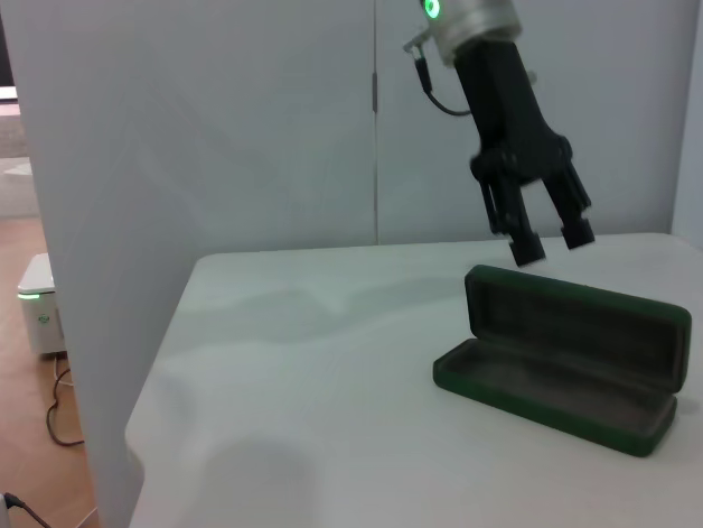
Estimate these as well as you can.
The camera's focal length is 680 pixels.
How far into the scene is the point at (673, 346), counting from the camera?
46.7 centimeters

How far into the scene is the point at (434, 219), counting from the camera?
86.1 centimeters

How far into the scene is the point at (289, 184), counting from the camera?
81.5 centimeters

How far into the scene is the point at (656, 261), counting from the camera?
79.0 centimeters

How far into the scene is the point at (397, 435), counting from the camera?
46.0 centimeters

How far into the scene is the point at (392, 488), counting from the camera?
41.1 centimeters

